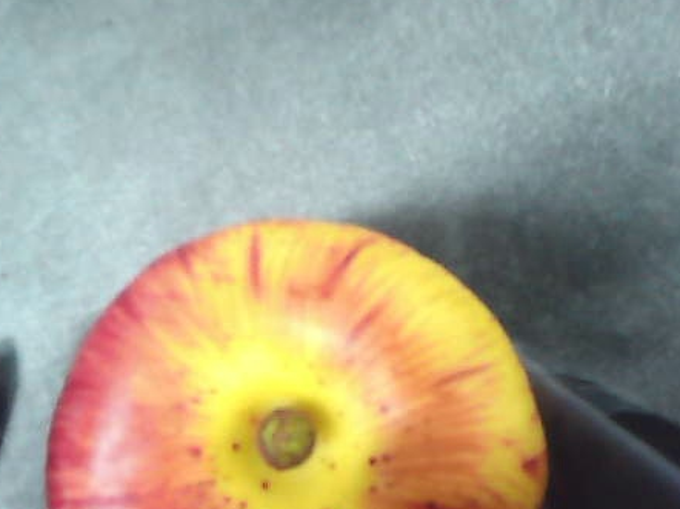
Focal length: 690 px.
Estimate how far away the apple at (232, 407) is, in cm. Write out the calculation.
True span ≈ 6.1 cm
Opposite edges: (57, 407), (534, 407)
Span in the image = 534 - 57 = 477 px
Depth = focal length * true span / span in the image = 690 * 6.1 / 477 = 8.8 cm
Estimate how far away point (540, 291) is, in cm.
14.8
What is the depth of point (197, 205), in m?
0.152
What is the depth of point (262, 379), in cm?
8.5
